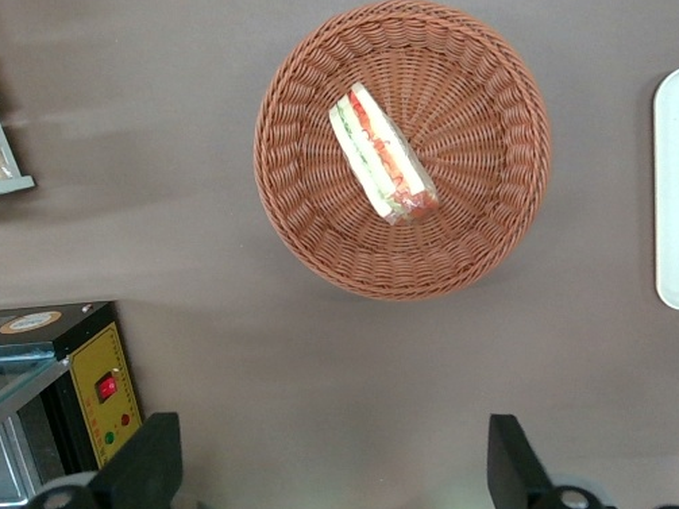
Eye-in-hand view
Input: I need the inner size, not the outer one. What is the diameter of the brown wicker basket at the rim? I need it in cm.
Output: 27
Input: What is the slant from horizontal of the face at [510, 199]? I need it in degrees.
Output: 62
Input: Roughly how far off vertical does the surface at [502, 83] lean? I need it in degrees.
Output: 25
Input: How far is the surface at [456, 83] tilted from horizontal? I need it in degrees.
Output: 7
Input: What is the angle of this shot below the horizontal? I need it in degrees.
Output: 73
